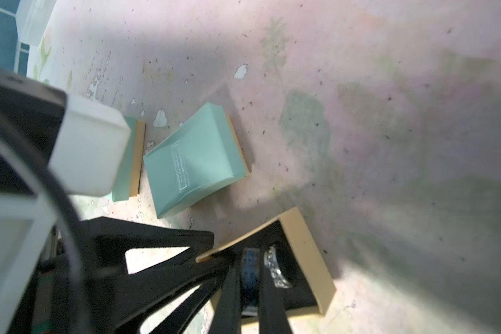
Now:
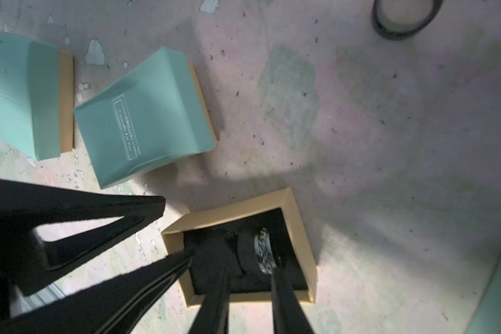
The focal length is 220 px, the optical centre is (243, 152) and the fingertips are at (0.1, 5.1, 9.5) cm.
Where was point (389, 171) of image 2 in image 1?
[403, 180]
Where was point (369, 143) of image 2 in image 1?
[380, 157]
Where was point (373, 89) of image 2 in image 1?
[373, 112]
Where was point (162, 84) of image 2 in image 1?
[206, 128]
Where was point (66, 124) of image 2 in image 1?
[135, 172]
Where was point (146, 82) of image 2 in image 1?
[195, 128]
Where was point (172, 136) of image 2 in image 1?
[213, 166]
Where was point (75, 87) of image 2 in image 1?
[144, 145]
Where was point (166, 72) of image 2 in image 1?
[209, 119]
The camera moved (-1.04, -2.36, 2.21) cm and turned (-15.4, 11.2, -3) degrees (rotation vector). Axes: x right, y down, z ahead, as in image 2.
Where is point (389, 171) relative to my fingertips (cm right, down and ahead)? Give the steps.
Match in image 1: (403, 180)
Lens distortion: small
Corrected for the turn = (403, 180) rotated by (15.4, -11.2, 3) degrees = (344, 127)
Parallax in x = 344 - 389 = -45 px
Pixels from centre = 344 - 243 = 101 px
Depth = (focal length * move right - pixels from centre * move ahead) / parallax = (220 * (-1.04) - 101 * 2.21) / (-45) = (-228.8 - 223.21) / (-45) = -452.01 / (-45) = 10.0 cm
Right of the camera = (x - centre x) * depth / focal length = (389 - 243) * 10.0 / 220 = 6.6 cm
Down from the camera = (y - centre y) * depth / focal length = (171 - 152) * 10.0 / 220 = 0.9 cm
Offset = (right, down, depth) - fingertips = (6.6, 0.9, 10.0) - (0.1, 5.1, 9.5) = (6.5, -4.2, 0.5) cm
If I closed now, would that point be between the fingertips? no
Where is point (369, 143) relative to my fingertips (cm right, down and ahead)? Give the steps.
Match in image 1: (380, 157)
Lens distortion: small
Corrected for the turn = (380, 157) rotated by (15.4, -11.2, 3) degrees = (330, 105)
Parallax in x = 330 - 369 = -39 px
Pixels from centre = 330 - 243 = 87 px
Depth = (focal length * move right - pixels from centre * move ahead) / parallax = (220 * (-1.04) - 87 * 2.21) / (-39) = (-228.8 - 192.27) / (-39) = -421.07 / (-39) = 10.8 cm
Right of the camera = (x - centre x) * depth / focal length = (369 - 243) * 10.8 / 220 = 6.2 cm
Down from the camera = (y - centre y) * depth / focal length = (143 - 152) * 10.8 / 220 = -0.4 cm
Offset = (right, down, depth) - fingertips = (6.2, -0.4, 10.8) - (0.1, 5.1, 9.5) = (6.1, -5.5, 1.3) cm
If I closed now, would that point be between the fingertips? no
